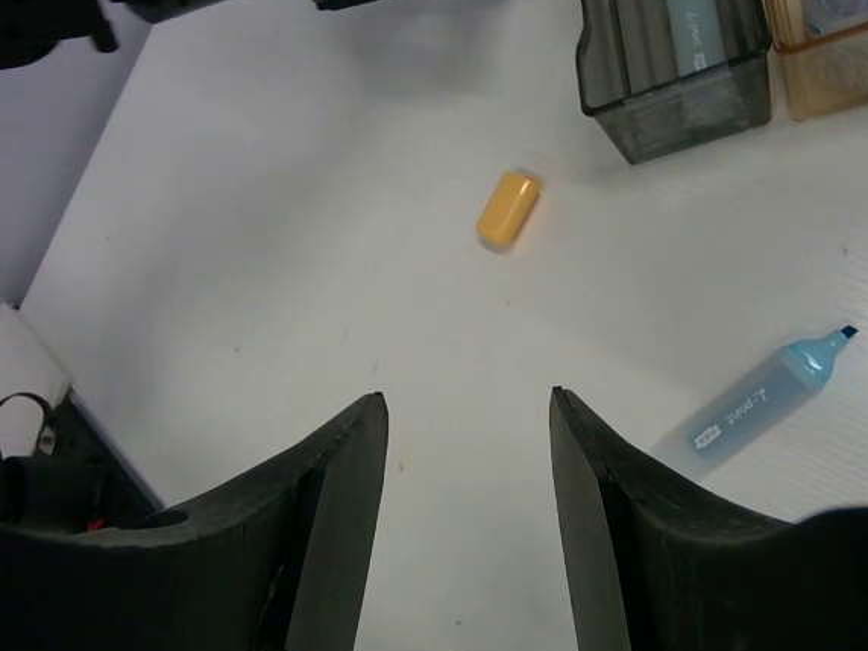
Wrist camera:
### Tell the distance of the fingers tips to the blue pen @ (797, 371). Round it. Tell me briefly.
Distance from the claw tips to the blue pen @ (797, 371) is estimated at 17 centimetres.

